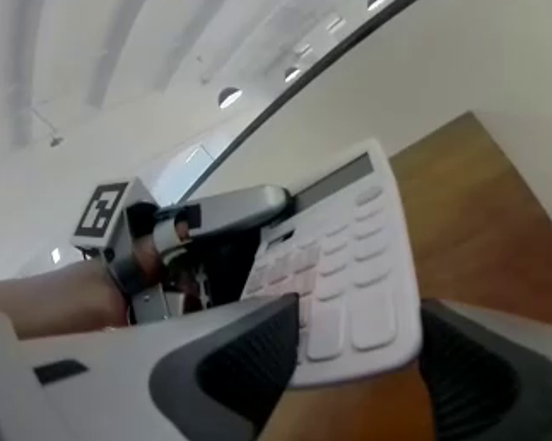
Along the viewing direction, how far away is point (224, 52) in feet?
15.0 ft
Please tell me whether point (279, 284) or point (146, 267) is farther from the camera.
point (146, 267)
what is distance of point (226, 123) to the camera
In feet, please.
20.0 ft
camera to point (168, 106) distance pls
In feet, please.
16.1 ft
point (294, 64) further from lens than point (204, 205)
yes
